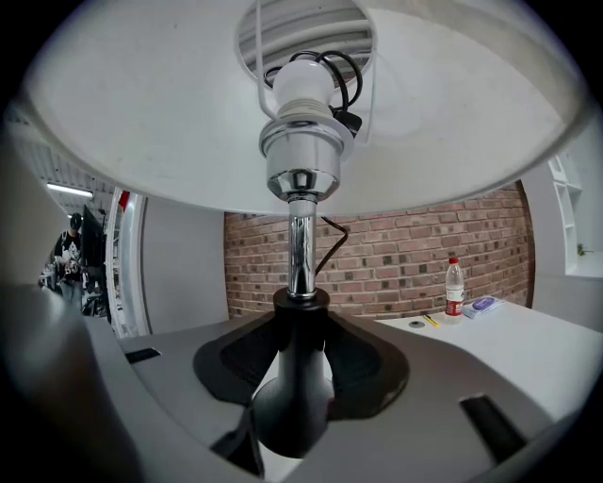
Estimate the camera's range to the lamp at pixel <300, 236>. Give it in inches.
About 3.3 inches.
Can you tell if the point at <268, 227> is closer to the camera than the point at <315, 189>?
No.
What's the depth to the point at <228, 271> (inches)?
About 35.8 inches.
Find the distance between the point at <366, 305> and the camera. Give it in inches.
About 24.7 inches.
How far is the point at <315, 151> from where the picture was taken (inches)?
About 2.9 inches.
